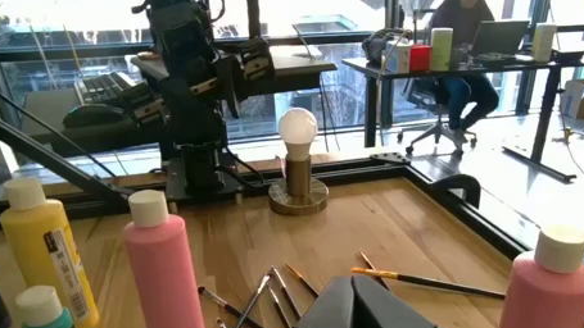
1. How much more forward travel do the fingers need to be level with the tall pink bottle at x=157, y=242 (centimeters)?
19.7 cm
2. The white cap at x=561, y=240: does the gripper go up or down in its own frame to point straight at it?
Down
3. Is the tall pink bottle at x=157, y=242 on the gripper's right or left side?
Left
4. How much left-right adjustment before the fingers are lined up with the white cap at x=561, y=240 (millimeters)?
Right by 136 mm
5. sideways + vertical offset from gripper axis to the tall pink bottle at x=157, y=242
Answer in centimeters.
Left by 13.5 cm and down by 7.4 cm
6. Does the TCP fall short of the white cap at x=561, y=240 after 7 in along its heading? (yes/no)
No
